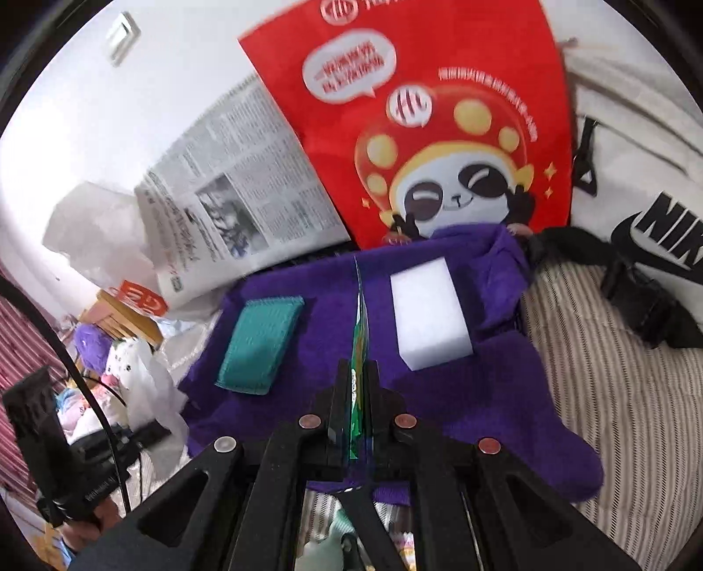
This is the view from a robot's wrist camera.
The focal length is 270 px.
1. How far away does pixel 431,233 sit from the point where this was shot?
Approx. 0.243 meters.
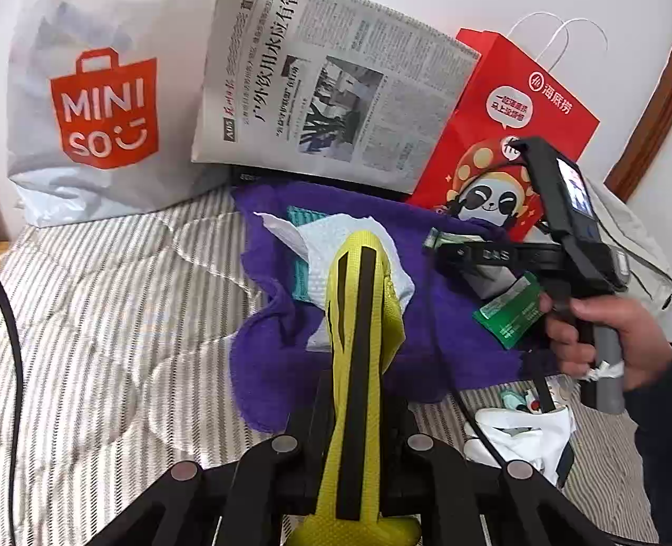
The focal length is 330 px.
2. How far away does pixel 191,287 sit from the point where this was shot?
Approx. 0.235 meters.
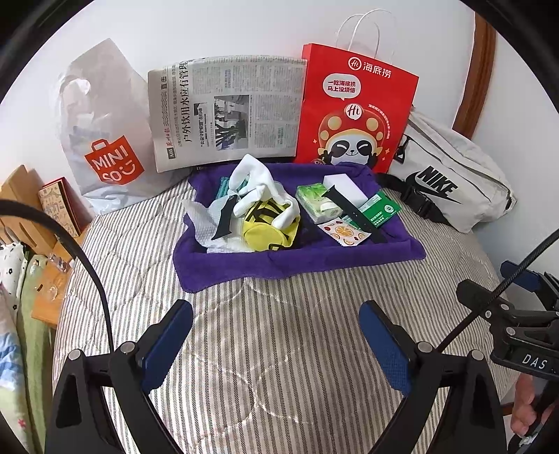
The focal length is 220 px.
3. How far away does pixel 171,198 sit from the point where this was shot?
Approx. 0.377 meters.
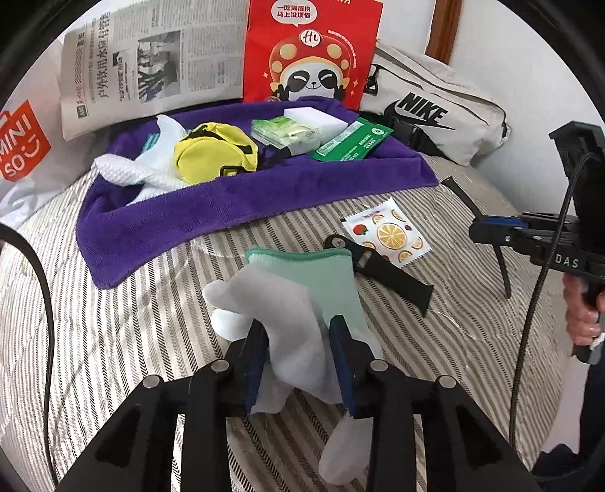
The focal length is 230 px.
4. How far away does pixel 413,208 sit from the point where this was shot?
Approx. 0.224 meters.
